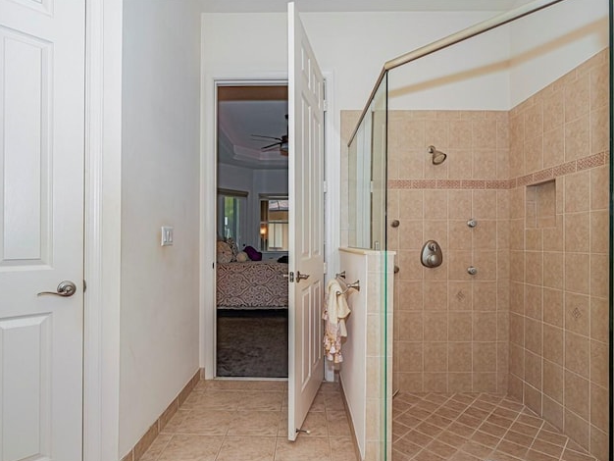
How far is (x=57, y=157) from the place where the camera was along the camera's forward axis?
1521 millimetres

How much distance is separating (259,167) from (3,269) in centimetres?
710

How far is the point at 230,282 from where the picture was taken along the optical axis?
5.07 metres

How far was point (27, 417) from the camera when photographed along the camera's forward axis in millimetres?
1434

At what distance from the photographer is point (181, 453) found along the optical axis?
71.5 inches

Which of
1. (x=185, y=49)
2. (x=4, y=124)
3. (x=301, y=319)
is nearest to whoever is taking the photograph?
(x=4, y=124)

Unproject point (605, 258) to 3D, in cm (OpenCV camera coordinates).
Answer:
(147, 14, 177)

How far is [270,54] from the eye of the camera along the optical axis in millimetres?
2827

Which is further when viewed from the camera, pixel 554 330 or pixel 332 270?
pixel 332 270

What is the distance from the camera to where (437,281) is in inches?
103

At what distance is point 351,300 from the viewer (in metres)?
2.01

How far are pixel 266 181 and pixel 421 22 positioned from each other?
19.6 feet

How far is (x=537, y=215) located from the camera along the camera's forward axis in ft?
7.69

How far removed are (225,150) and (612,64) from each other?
657 cm

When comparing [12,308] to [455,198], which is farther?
[455,198]

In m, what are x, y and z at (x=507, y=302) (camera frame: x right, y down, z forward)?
(1.45, 0.52, 2.59)

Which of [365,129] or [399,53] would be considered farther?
[399,53]

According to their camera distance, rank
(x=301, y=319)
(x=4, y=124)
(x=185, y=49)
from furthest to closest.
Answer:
(x=185, y=49)
(x=301, y=319)
(x=4, y=124)

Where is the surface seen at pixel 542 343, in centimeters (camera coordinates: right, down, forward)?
(146, 70, 221)

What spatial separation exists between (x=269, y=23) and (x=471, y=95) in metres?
1.66

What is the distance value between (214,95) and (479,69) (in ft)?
6.78

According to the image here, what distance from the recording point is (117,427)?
1591 millimetres

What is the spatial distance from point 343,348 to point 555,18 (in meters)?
2.44
